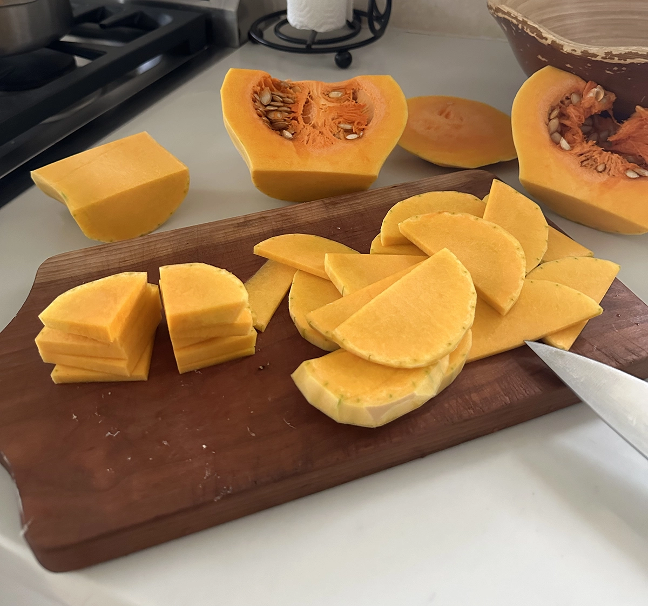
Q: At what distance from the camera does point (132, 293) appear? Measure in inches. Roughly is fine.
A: Roughly 18 inches.
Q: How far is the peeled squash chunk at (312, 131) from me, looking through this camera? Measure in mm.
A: Approximately 564 millimetres.
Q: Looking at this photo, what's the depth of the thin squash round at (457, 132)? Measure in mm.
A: Looks like 607 millimetres.
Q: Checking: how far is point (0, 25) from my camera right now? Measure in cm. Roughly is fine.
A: 59 centimetres.
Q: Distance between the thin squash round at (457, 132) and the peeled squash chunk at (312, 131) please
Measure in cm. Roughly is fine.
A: The distance is about 11 centimetres.
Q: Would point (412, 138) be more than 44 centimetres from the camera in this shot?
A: Yep.
